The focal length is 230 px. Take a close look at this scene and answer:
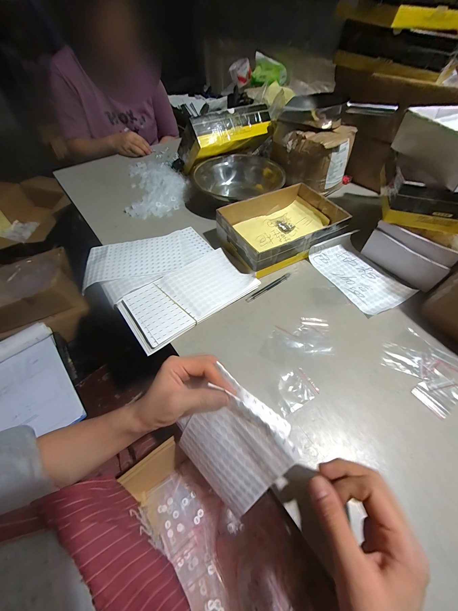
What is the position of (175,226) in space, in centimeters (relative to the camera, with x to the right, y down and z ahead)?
(-14.7, -21.7, 62.3)

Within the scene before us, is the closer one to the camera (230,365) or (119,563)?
(119,563)

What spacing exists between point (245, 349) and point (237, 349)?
13 millimetres

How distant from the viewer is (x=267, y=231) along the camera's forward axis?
0.543 m

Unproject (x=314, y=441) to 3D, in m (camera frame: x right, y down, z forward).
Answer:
(0.116, 0.185, 0.311)

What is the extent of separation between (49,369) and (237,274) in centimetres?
60.1

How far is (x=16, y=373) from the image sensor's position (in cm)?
63.0

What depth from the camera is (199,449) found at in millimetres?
324

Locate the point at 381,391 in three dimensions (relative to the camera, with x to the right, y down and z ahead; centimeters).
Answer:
(23.6, 13.3, 35.4)

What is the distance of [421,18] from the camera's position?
46.5 cm

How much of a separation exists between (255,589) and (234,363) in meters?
0.324

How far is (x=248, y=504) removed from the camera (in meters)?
0.286

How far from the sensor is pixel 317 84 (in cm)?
81.7

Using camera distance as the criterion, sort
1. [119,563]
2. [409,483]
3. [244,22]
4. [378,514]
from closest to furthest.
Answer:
[378,514]
[119,563]
[409,483]
[244,22]

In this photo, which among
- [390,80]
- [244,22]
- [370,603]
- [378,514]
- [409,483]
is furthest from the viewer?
[244,22]

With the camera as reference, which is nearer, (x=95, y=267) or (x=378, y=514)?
(x=378, y=514)

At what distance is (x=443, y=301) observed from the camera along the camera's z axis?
391 millimetres

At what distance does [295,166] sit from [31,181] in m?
1.409

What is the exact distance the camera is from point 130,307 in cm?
42.3

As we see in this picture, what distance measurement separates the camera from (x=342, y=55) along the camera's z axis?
566 mm

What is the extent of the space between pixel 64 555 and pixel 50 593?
0.076ft

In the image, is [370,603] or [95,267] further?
[95,267]

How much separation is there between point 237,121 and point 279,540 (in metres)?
0.912
